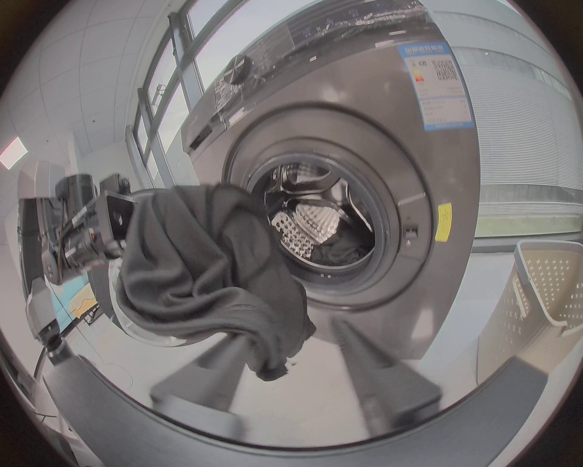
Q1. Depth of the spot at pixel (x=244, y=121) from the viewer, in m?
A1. 0.236 m

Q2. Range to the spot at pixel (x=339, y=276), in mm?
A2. 366 mm

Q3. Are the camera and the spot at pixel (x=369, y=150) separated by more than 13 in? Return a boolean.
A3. false

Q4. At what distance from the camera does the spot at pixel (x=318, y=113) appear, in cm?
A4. 18.1 cm

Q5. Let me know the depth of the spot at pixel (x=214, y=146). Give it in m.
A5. 0.304 m

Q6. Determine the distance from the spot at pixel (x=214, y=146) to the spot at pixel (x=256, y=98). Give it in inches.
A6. 6.2 in

